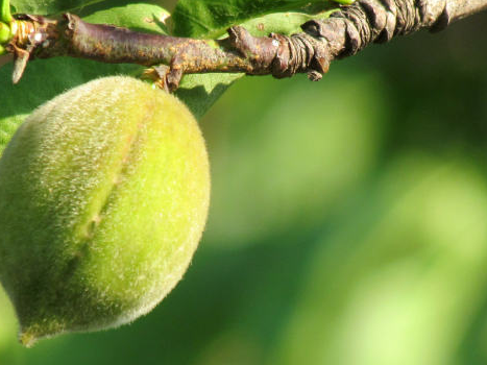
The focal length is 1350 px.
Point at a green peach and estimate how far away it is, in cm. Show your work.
Pixel: (97, 207)
Edges: (28, 343), (154, 87)
Size in the image = sqrt((154 - 28)^2 + (343 - 87)^2) = 285 px
True size: about 4.1 cm
Distance from the camera = focal length * true size / size in the image = 1350 * 4.1 / 285 = 19.4 cm
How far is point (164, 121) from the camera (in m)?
0.195
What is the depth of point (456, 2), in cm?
20.1
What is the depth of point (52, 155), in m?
0.191
